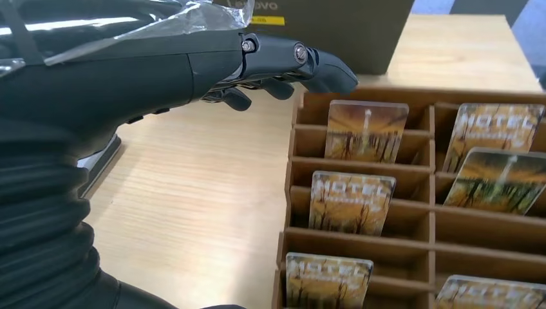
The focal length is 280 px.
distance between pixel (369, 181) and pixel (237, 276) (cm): 15.8
